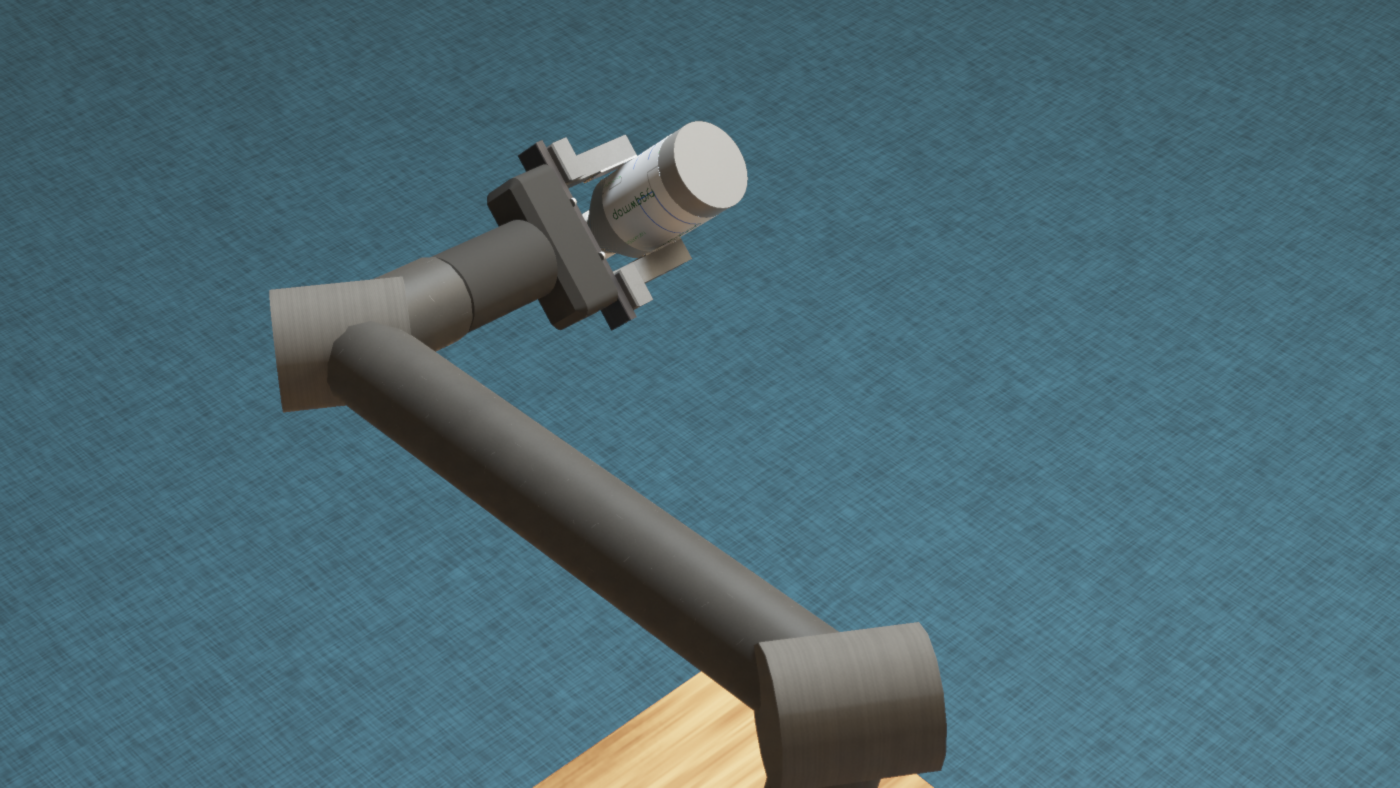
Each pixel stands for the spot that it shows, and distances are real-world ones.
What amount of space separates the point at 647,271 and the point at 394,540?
1.246 m

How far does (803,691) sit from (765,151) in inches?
86.54

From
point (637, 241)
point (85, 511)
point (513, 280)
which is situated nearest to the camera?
point (513, 280)

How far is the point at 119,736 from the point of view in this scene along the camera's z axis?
91.36 inches

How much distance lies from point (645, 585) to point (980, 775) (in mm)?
1344

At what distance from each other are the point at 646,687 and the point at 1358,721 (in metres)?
0.711

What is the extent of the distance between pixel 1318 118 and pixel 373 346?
7.442 feet

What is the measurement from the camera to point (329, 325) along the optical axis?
3.871 feet

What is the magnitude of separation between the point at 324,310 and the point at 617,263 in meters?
1.733

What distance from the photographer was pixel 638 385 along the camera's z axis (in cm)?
273.5

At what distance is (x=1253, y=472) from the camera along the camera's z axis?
2640mm

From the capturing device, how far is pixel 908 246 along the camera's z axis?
2.946 metres

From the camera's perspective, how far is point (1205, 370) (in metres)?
2.773

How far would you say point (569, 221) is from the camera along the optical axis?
131.0cm

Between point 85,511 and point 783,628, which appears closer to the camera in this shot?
point 783,628

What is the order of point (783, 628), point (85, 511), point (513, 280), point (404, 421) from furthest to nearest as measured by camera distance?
point (85, 511) > point (513, 280) > point (404, 421) > point (783, 628)

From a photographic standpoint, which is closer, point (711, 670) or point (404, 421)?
point (711, 670)

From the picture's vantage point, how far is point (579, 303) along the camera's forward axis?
1.299 metres

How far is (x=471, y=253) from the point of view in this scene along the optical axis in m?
1.258

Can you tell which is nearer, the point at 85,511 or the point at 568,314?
the point at 568,314

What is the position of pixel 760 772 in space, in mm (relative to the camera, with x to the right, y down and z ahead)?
(37, 232, 1454)

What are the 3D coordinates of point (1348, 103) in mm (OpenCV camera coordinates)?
(876, -393, 3206)

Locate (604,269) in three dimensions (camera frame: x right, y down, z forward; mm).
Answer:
(-53, -69, 1315)
